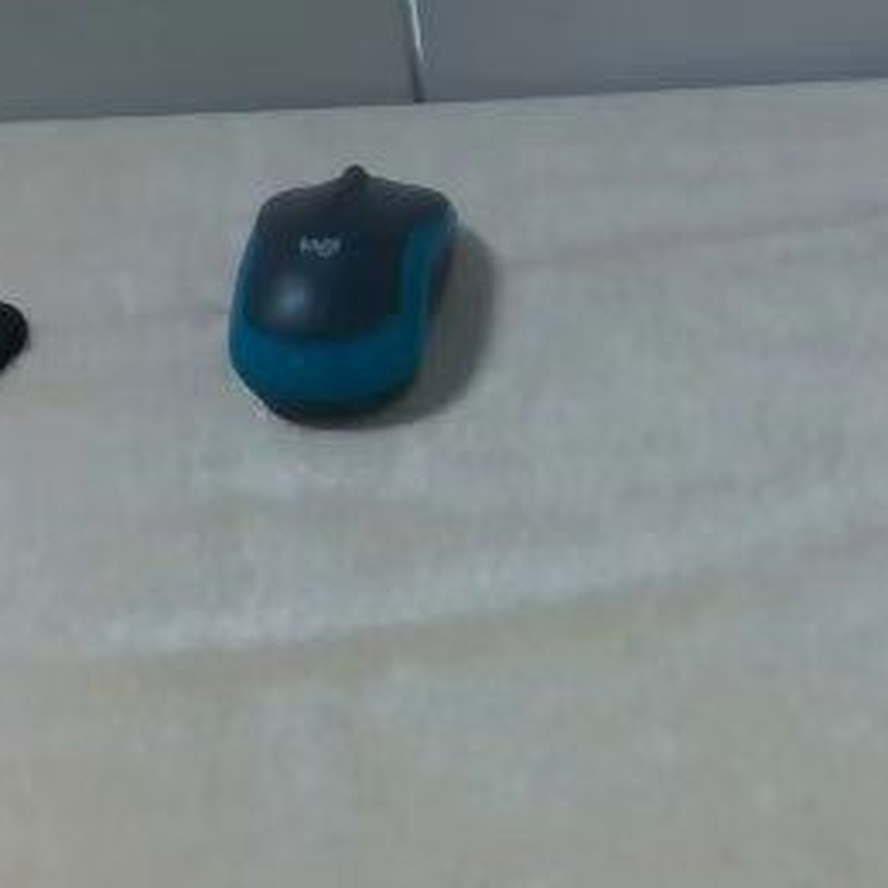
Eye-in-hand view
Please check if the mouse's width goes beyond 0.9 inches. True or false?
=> true
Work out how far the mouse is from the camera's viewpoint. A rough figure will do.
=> around 22 inches
